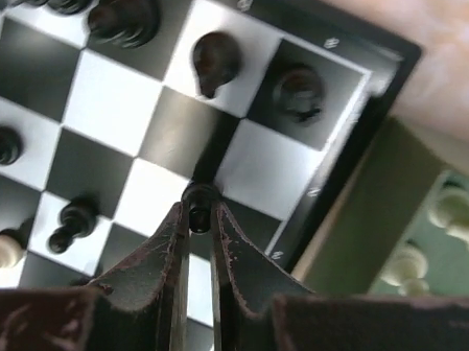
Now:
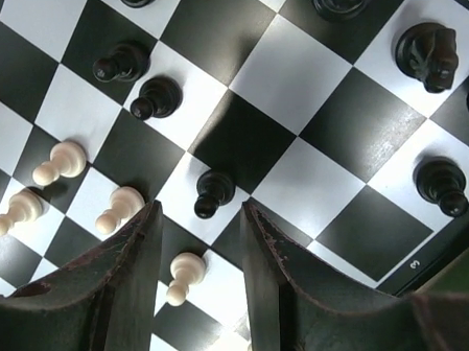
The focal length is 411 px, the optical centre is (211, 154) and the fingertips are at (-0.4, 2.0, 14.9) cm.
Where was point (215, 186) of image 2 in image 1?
[72, 220]
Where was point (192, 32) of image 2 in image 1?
[15, 81]
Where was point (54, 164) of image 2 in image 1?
out of view
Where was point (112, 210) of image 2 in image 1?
out of view
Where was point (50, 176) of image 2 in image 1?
out of view
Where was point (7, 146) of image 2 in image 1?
out of view
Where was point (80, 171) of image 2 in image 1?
out of view
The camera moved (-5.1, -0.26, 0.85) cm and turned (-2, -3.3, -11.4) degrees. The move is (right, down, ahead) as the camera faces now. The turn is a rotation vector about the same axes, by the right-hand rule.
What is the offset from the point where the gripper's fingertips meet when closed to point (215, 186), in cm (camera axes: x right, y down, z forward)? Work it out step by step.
Same point in image 1: (72, 220)
Lens distortion: small
With the camera's turn undone = (72, 220) rotated by (2, 3.3, 11.4) degrees = (90, 179)
Shift in x = 90 - 215 = -125 px
Pixels from centre = 90 - 211 = -121 px
Depth = (focal length * move right - pixels from centre * move ahead) / shift = (411 * (-5.1) - (-121) * 0.85) / (-125) = (-2096.1 - (-102.85)) / (-125) = -1993.25 / (-125) = 15.9 cm
Right of the camera = (x - centre x) * depth / focal length = (215 - 211) * 15.9 / 411 = 0.2 cm
Down from the camera = (y - centre y) * depth / focal length = (186 - 154) * 15.9 / 411 = 1.2 cm
Offset = (right, down, depth) - fingertips = (0.2, 1.2, 15.9) - (-0.4, 2.0, 14.9) = (0.6, -0.8, 1.0) cm
Between the fingers? maybe
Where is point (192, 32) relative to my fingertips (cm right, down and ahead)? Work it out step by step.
Same point in image 1: (15, 81)
Lens distortion: small
With the camera's turn undone = (15, 81) rotated by (2, 3.3, 11.4) degrees = (61, 34)
Shift in x = 61 - 192 = -131 px
Pixels from centre = 61 - 211 = -150 px
Depth = (focal length * move right - pixels from centre * move ahead) / shift = (411 * (-5.1) - (-150) * 0.85) / (-131) = (-2096.1 - (-127.5)) / (-131) = -1968.6 / (-131) = 15.0 cm
Right of the camera = (x - centre x) * depth / focal length = (192 - 211) * 15.0 / 411 = -0.7 cm
Down from the camera = (y - centre y) * depth / focal length = (32 - 154) * 15.0 / 411 = -4.5 cm
Offset = (right, down, depth) - fingertips = (-0.7, -4.5, 15.0) - (-0.4, 2.0, 14.9) = (-0.3, -6.5, 0.1) cm
Between the fingers? no
